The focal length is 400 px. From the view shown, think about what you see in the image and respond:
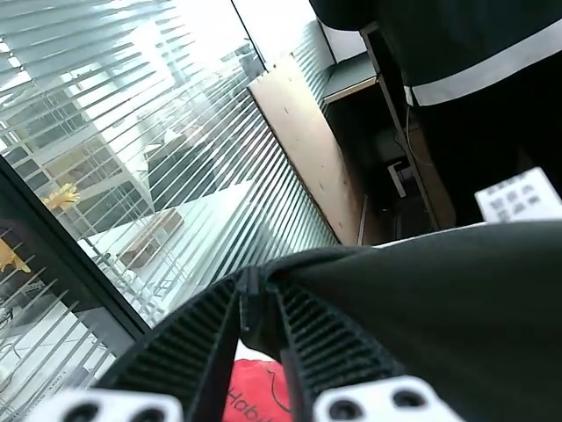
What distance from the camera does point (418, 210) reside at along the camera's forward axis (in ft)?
7.11

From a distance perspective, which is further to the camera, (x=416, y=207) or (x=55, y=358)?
(x=416, y=207)

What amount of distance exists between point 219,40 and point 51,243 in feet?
3.03

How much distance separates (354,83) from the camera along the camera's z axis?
6.221 ft

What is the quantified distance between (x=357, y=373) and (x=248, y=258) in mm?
999

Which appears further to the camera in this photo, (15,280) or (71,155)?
(71,155)

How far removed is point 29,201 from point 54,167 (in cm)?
10.8

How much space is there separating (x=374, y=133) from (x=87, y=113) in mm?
1693

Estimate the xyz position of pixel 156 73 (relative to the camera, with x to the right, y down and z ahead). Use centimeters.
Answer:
(-31.2, -34.3, 99.3)

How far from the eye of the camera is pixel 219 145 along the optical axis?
44.57 inches

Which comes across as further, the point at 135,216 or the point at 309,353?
the point at 135,216

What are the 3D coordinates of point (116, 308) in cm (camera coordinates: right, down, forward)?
(-27.4, 16.1, 66.0)

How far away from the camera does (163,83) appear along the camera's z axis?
100.7 cm

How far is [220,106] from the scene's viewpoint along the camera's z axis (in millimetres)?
1197

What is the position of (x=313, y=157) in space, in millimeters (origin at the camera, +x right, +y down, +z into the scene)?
(128, -216, 1611)

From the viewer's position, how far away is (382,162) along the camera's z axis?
89.56 inches

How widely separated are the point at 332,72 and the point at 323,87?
0.28 metres

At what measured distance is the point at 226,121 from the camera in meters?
1.20

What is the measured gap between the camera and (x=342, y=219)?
1.69 m

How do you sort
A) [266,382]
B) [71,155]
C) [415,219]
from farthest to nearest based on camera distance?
[415,219] > [71,155] > [266,382]

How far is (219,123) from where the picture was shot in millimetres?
1164

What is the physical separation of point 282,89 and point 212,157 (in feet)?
1.94

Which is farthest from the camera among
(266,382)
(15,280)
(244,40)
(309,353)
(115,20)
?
(244,40)
